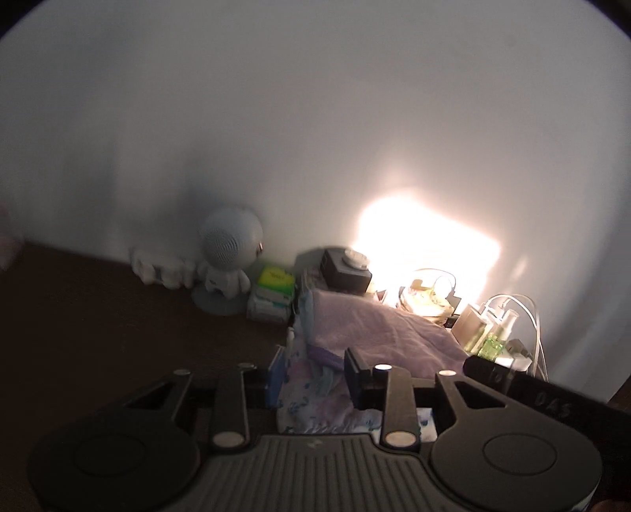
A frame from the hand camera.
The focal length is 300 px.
1. Checking: how far is point (196, 388) from my camera right now? Tell me briefly.
Roughly 8.5 cm.
2. Point (322, 473) is how far from the camera? Tell me briefly.
Close to 4.8 cm.
3. Estimate depth: point (202, 63). Tell me briefly.
Looks like 27.3 cm.
4. Measure point (202, 63) to point (520, 182), straight line. Tell me briefly.
Just about 49.7 cm.
5. Now determine: point (413, 179) or point (335, 65), which is farther from the camera? Tell me briefly.
Probably point (413, 179).
6. Point (472, 334) is how far from the camera? Tell me briefly.
About 39.7 cm.
